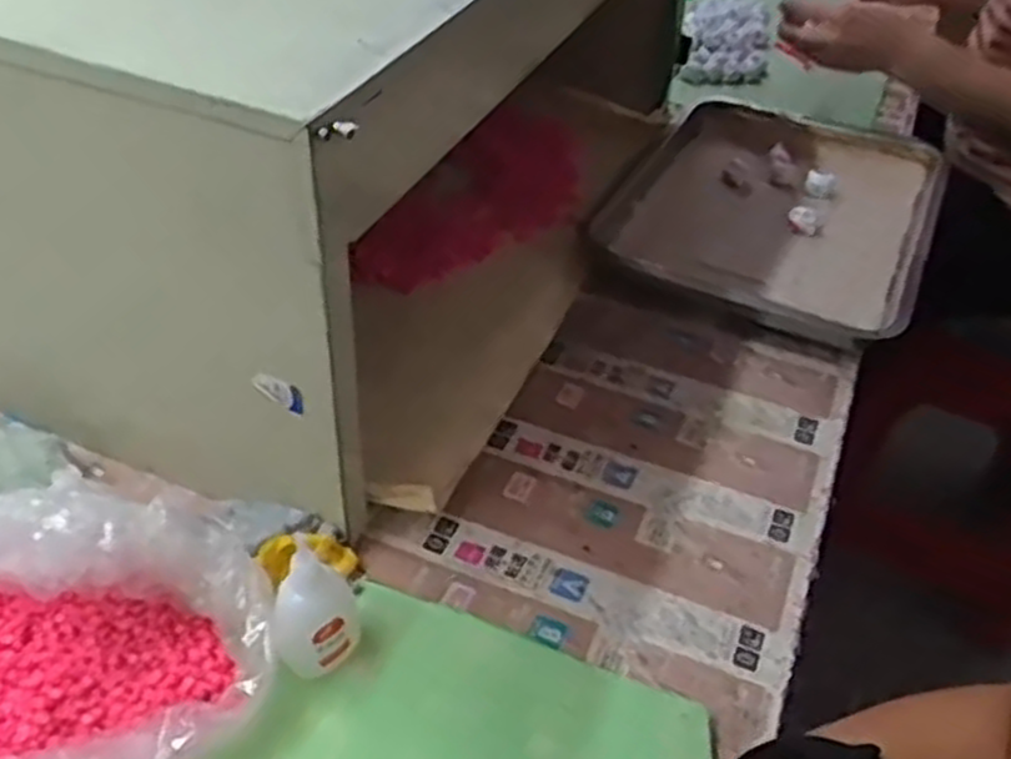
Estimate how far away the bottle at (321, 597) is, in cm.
47.5
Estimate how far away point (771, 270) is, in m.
0.69
